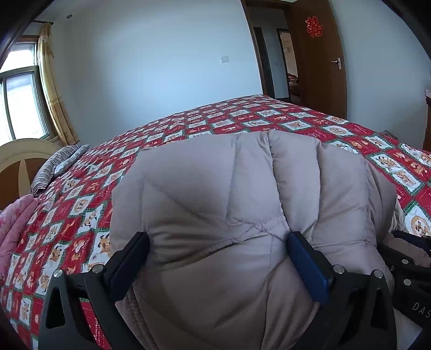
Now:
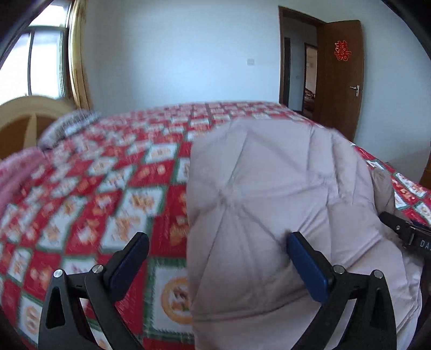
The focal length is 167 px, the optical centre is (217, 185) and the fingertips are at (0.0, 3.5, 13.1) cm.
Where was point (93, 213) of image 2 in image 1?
[71, 259]
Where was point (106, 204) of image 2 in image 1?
[80, 249]
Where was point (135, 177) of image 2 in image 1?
[104, 215]
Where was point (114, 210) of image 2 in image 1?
[86, 255]
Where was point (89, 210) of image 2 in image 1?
[69, 257]
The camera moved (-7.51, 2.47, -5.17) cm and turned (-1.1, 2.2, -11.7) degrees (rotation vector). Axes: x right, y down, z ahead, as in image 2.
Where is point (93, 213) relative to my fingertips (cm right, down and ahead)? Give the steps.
Match in image 1: (71, 259)
Lens distortion: too large to triangulate
Estimated depth ~ 24.1 cm
Right of the camera ~ -22.9 cm
Down from the camera ~ 5.1 cm
Offset = (right, down, depth) - fingertips = (-22.9, 5.1, 24.1) - (0.0, 3.5, 13.1) = (-22.9, 1.6, 11.0) cm
Between the fingers? no
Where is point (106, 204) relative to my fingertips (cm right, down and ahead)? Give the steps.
Match in image 1: (80, 249)
Lens distortion: too large to triangulate
Estimated depth ~ 25.9 cm
Right of the camera ~ -20.7 cm
Down from the camera ~ 3.6 cm
Offset = (right, down, depth) - fingertips = (-20.7, 3.6, 25.9) - (0.0, 3.5, 13.1) = (-20.7, 0.1, 12.8) cm
Between the fingers? no
